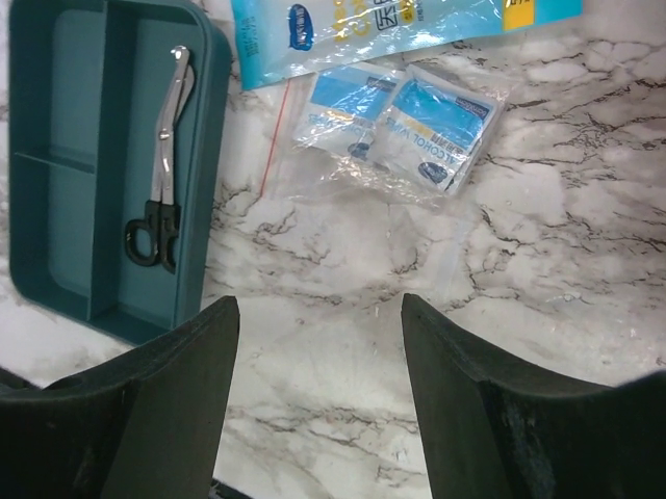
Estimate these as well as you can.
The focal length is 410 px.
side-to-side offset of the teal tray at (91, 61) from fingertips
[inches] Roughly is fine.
My estimate is 6 inches left.
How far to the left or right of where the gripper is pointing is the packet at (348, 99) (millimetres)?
I'd say 14 millimetres right.
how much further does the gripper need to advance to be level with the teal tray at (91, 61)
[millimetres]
Roughly 198 millimetres ahead of the tips.
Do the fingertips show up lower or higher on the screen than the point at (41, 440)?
The fingertips are higher in the image.
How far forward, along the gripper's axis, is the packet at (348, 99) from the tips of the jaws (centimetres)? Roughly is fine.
Approx. 12 centimetres.
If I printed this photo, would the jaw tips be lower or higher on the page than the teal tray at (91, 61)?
In the photo, the jaw tips appear lower than the teal tray at (91, 61).
